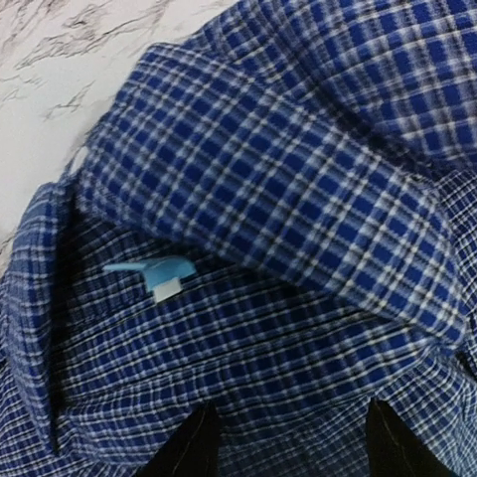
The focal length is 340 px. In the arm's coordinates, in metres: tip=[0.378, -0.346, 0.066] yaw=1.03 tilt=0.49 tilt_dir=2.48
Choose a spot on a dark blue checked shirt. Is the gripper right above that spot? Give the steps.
Dark blue checked shirt: at (344, 156)
Spot straight below the gripper: (292, 419)
Error right in the picture ≈ 0.011 m
Error up in the picture ≈ 0.072 m
Picture right, in the arm's axes = (cos(yaw), sin(yaw)) = (cos(1.03), sin(1.03)) = (0.515, 0.857)
Picture up, in the arm's axes = (-sin(yaw), cos(yaw)) = (-0.857, 0.515)
Move = error right · picture right + error up · picture up = 0.011 · (0.515, 0.857) + 0.072 · (-0.857, 0.515) = (-0.056, 0.047) m
Target = tip + move = (0.378, -0.346) + (-0.056, 0.047) = (0.322, -0.299) m
Length of the move = √((-0.056)² + 0.047²) = 0.073 m
Lined up (within 0.02 m)? 0.073 ≥ 0.02, so no
